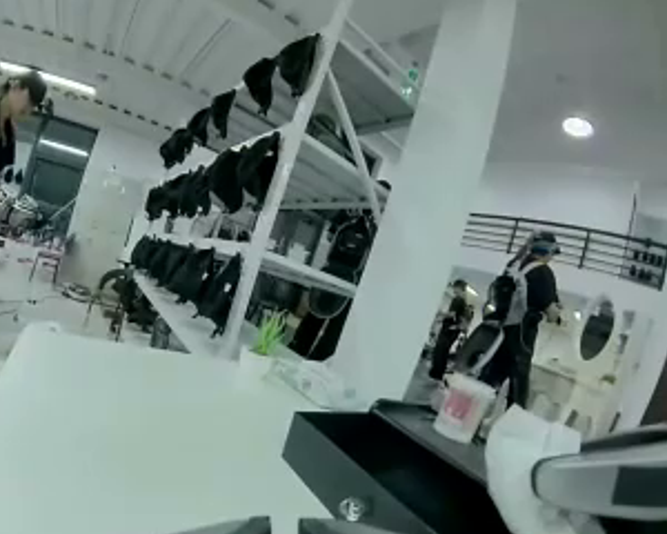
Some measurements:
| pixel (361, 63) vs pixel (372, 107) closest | pixel (361, 63) |
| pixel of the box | (401, 475) |
